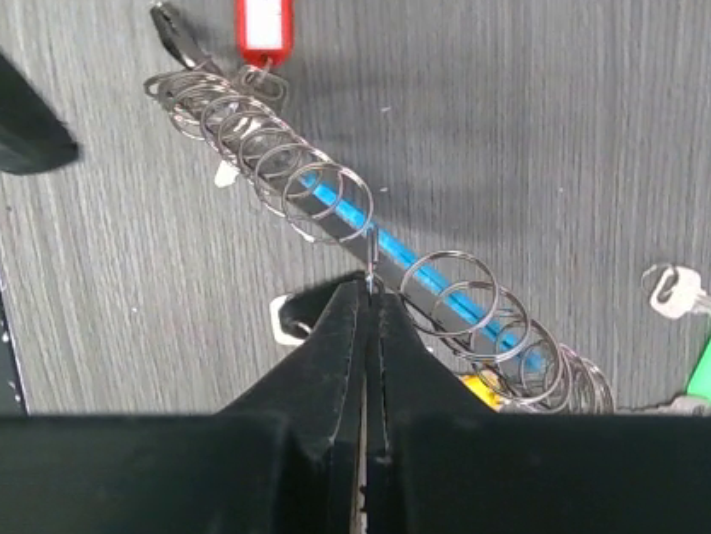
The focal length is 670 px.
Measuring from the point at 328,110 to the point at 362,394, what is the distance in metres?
0.205

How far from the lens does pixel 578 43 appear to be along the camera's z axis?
10.53 inches

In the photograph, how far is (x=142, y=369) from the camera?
0.318m

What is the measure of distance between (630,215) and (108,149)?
0.752 ft

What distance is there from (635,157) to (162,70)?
204 mm

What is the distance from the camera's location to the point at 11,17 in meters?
0.260

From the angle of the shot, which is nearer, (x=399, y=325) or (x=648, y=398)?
(x=399, y=325)

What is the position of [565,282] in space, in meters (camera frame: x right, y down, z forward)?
(0.097, 0.007, 0.306)

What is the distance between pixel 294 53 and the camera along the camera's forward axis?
0.876ft

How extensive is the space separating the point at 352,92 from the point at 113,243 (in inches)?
4.84

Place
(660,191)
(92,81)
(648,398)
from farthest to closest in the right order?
(648,398) → (660,191) → (92,81)

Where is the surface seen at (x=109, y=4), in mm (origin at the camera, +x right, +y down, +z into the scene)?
(-97, -104, 259)

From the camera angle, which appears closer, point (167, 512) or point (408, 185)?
point (167, 512)

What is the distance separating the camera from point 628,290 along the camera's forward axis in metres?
0.308

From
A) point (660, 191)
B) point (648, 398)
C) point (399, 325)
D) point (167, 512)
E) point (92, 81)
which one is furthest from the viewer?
point (648, 398)

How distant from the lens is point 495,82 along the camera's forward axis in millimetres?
273

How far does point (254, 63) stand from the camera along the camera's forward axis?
0.867 feet

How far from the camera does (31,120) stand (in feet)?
0.301

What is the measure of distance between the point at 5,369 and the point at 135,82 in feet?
0.489

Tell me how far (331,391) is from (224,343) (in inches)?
9.26

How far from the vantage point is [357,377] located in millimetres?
93

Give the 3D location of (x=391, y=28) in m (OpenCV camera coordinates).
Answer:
(0.015, -0.097, 0.264)

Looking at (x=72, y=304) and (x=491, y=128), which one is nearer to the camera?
(x=491, y=128)
